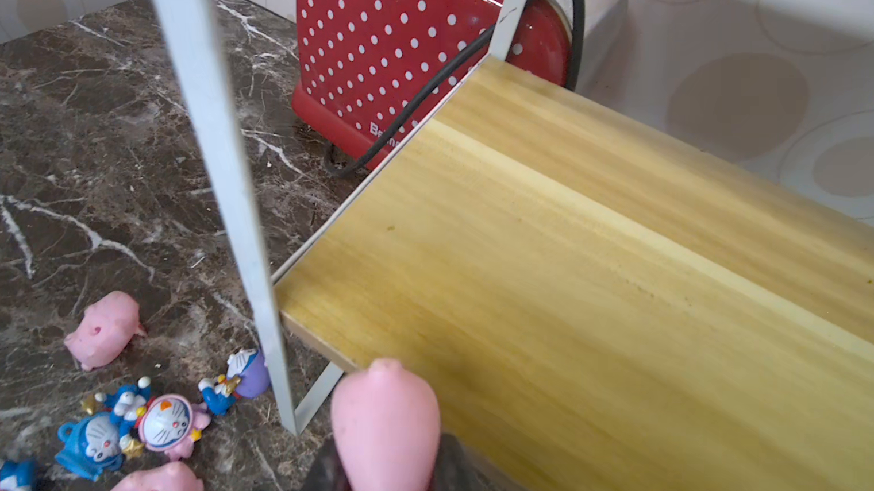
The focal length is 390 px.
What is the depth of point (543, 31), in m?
0.239
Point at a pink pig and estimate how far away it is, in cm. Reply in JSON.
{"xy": [110, 326], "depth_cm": 25.0}
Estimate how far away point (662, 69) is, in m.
0.390
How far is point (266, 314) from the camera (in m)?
0.123
